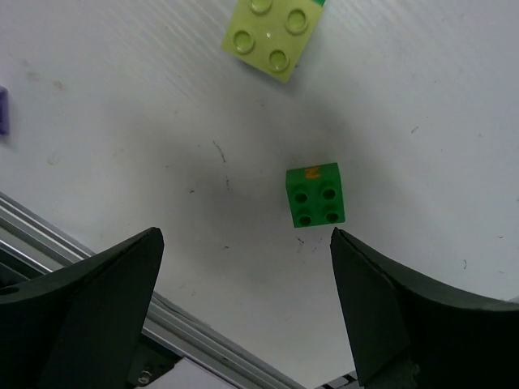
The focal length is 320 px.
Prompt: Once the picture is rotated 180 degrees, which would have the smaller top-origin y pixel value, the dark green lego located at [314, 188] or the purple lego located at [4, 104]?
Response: The dark green lego

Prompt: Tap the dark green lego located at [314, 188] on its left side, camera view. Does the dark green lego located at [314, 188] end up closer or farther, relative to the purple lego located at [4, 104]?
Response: Farther

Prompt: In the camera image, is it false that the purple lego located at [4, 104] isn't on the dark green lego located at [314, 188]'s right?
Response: No

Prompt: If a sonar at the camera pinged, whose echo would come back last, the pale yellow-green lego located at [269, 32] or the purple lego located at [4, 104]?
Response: The purple lego

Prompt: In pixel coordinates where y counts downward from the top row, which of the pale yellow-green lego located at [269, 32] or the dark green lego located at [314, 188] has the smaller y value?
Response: The pale yellow-green lego

